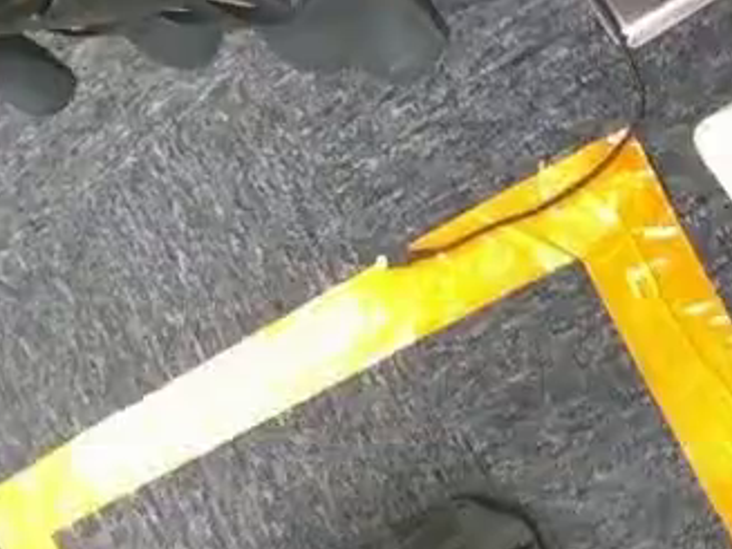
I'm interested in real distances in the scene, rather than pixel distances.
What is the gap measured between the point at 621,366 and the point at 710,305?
0.062 metres

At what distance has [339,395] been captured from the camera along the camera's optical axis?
26.92 inches

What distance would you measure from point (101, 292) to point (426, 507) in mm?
305

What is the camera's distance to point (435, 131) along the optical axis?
67.1 centimetres

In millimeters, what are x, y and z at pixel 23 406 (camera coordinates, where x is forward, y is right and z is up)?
(773, -289, -111)

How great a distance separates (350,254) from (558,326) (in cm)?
14.8

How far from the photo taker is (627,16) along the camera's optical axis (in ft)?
2.081

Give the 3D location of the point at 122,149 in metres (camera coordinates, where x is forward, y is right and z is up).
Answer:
(0.748, -0.193, 0.098)

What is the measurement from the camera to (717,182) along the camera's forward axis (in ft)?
2.028

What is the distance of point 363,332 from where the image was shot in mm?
680

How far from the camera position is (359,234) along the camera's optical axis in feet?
2.244

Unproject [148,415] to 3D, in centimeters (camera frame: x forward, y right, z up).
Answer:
(73.3, -17.1, -11.0)

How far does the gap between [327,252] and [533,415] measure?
180 millimetres

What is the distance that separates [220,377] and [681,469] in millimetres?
320

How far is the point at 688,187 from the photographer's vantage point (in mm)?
623

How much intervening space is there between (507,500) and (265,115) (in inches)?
12.59

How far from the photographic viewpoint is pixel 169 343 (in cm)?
72.8

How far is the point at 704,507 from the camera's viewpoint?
0.612m
